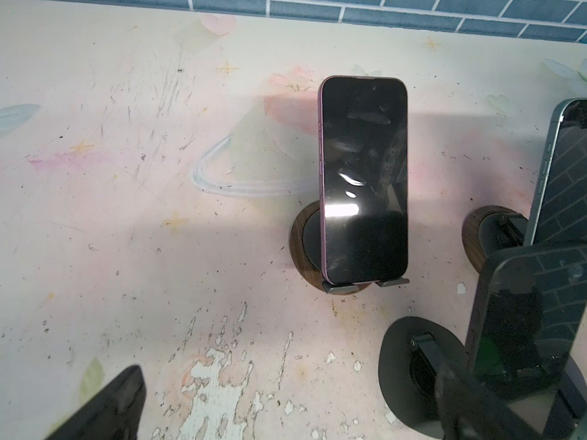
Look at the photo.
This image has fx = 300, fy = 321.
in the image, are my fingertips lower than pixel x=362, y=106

Yes.

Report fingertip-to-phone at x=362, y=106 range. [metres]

That's about 0.184 meters.

